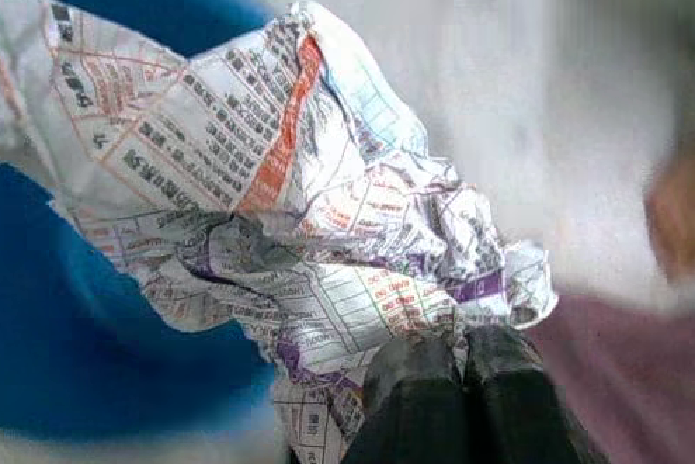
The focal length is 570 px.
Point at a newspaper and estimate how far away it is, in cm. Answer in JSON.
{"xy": [257, 177], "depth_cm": 9.6}
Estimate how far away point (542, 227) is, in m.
0.610
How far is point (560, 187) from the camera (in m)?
0.611
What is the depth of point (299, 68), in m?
0.103
